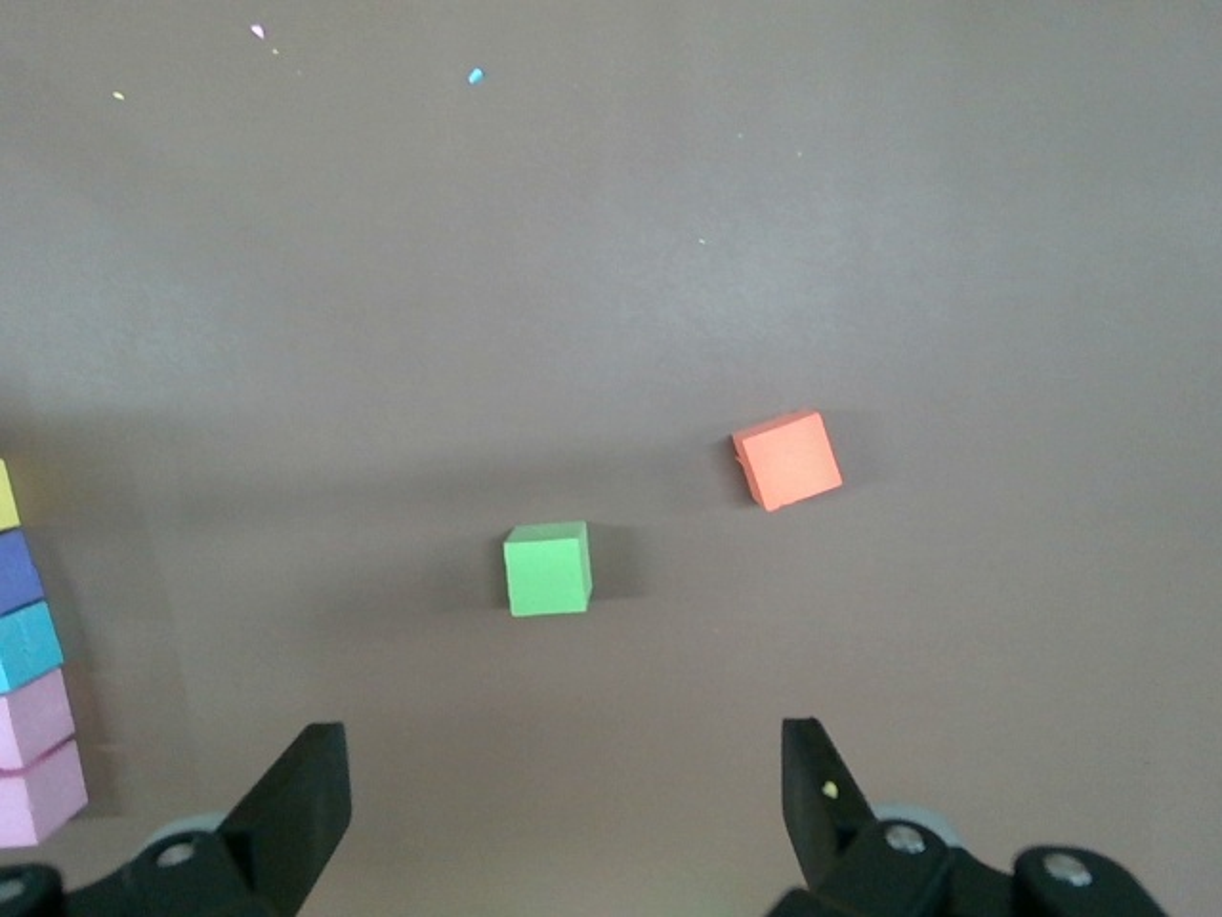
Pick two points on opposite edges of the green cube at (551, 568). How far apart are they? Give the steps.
Physical span ≈ 6.6 cm
Opposite edges: (507, 572), (591, 565)
Apparent span = √((591 − 507)² + (572 − 565)²) = 84 px
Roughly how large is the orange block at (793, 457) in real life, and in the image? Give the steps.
Physical span ≈ 6.6 cm
Opposite edges: (746, 474), (828, 445)
Apparent span = √((828 − 746)² + (474 − 445)²) = 87 px
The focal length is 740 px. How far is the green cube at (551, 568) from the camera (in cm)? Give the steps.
Depth = focal length × physical span ÷ apparent span = 740 × 6.6 ÷ 84 = 58.1 cm
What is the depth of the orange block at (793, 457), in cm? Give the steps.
Depth = focal length × physical span ÷ apparent span = 740 × 6.6 ÷ 87 = 56.1 cm
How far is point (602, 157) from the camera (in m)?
0.590
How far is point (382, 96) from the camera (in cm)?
58.7
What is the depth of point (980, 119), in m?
0.579
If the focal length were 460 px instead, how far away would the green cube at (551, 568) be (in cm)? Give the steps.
Depth = focal length × physical span ÷ apparent span = 460 × 6.6 ÷ 84 = 36.1 cm
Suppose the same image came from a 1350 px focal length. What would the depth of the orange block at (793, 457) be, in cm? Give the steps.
Depth = focal length × physical span ÷ apparent span = 1350 × 6.6 ÷ 87 = 102.4 cm
